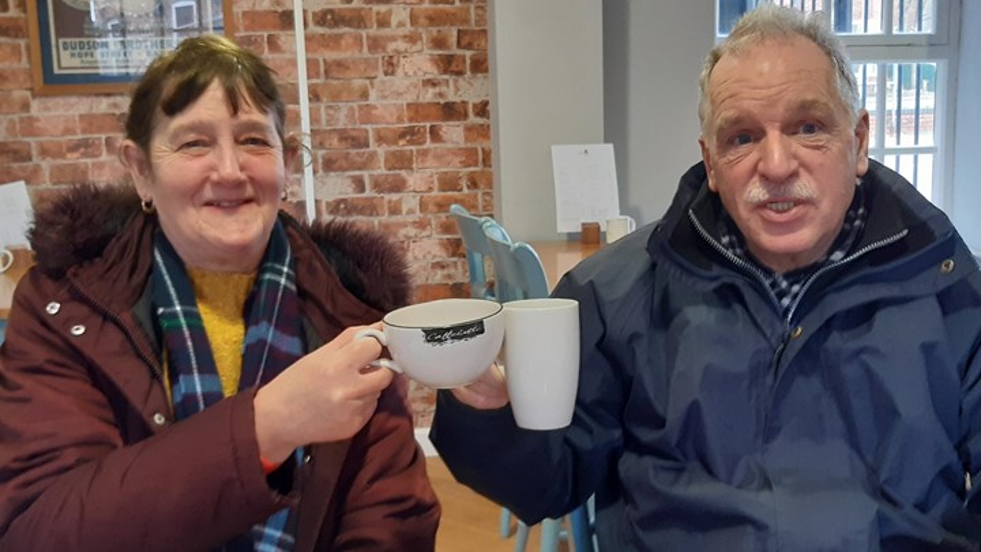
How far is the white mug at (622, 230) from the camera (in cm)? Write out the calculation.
Edges: (605, 238), (635, 223)
Physical size ≈ 10.5 cm
Size in the image = √((635 - 605)² + (238 - 223)²) = 34 px
Focal length ≈ 880 px
Depth = focal length × physical size / size in the image = 880 × 10.5 / 34 = 271.8 cm
